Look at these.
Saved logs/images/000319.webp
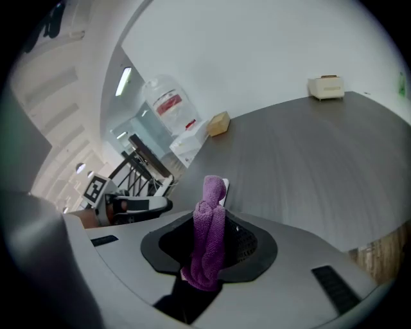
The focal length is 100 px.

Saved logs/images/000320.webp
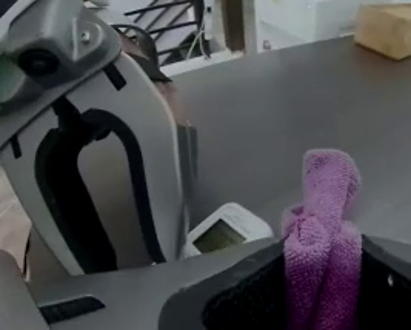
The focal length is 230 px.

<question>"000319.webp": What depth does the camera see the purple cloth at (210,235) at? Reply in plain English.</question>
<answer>8.3 centimetres, roughly.</answer>
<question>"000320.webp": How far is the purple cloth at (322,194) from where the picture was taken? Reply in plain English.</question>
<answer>Close to 9.4 centimetres.</answer>
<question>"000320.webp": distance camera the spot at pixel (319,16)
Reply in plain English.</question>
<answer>About 37.9 centimetres.</answer>
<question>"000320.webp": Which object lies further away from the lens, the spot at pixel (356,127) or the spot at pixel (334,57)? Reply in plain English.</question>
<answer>The spot at pixel (334,57) sits farther back.</answer>
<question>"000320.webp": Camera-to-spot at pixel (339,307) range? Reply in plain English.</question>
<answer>About 7.9 centimetres.</answer>
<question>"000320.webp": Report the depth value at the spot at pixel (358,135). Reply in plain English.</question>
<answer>I'd estimate 20.3 centimetres.</answer>
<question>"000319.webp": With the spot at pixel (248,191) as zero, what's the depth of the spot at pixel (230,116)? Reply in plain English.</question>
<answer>About 49.7 centimetres further away.</answer>
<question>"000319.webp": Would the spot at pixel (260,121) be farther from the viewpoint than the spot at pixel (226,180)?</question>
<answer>yes</answer>
